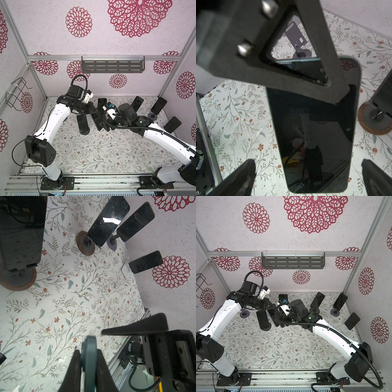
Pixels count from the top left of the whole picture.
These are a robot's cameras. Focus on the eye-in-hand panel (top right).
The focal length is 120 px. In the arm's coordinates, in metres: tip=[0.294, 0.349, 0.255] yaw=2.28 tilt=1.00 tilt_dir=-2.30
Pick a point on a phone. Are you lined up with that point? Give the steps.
Phone: at (315, 134)
Where the gripper would land if lowered vertically: (313, 167)
Error right in the picture ≈ 0.007 m
Error up in the picture ≈ 0.023 m
Picture right, in the arm's axes = (cos(yaw), sin(yaw)) = (cos(2.28), sin(2.28)) = (-0.651, 0.759)
Picture up, in the arm's axes = (-sin(yaw), cos(yaw)) = (-0.759, -0.651)
Move = error right × picture right + error up × picture up = 0.007 × (-0.651, 0.759) + 0.023 × (-0.759, -0.651) = (-0.022, -0.010) m
New position = tip + move = (0.294, 0.349) + (-0.022, -0.010) = (0.272, 0.339) m
Distance to move = √((-0.022)² + (-0.010)²) = 0.024 m
Lined up (within 0.02 m)? 0.024 ≥ 0.02, so no
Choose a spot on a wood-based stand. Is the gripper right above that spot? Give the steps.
Wood-based stand: at (375, 123)
Where the gripper would land if lowered vertically: (313, 167)
Error right in the picture ≈ 0.137 m
Error up in the picture ≈ 0.097 m
Picture right, in the arm's axes = (cos(yaw), sin(yaw)) = (cos(2.28), sin(2.28)) = (-0.651, 0.759)
Picture up, in the arm's axes = (-sin(yaw), cos(yaw)) = (-0.759, -0.651)
Move = error right × picture right + error up × picture up = 0.137 × (-0.651, 0.759) + 0.097 × (-0.759, -0.651) = (-0.163, 0.041) m
New position = tip + move = (0.294, 0.349) + (-0.163, 0.041) = (0.131, 0.390) m
Distance to move = √((-0.163)² + 0.041²) = 0.168 m
Lined up (within 0.02 m)? 0.168 ≥ 0.02, so no
